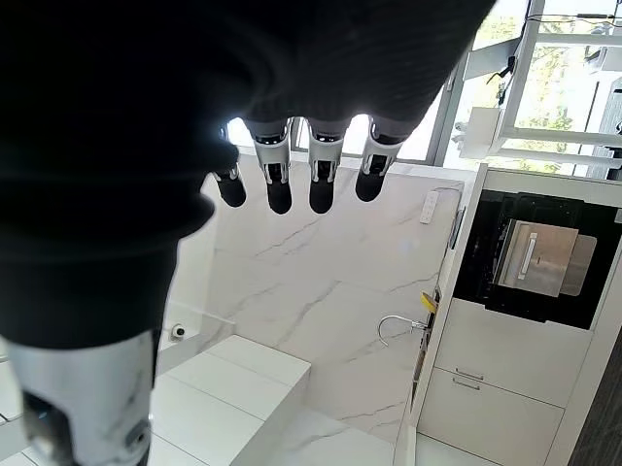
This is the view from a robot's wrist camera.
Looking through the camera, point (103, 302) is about 61 mm away.
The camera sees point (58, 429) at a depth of 64 mm.
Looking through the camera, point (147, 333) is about 71 mm away.
